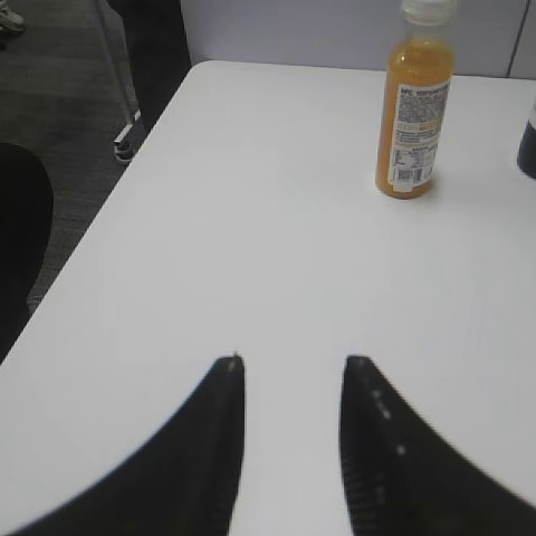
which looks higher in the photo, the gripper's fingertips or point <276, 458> The gripper's fingertips are higher in the photo.
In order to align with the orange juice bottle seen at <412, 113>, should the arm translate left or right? Hmm, right.
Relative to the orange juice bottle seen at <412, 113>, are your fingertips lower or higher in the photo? In the photo, the fingertips appear lower than the orange juice bottle seen at <412, 113>.
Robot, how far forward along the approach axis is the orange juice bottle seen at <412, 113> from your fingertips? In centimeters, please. Estimated 36.0 centimeters.
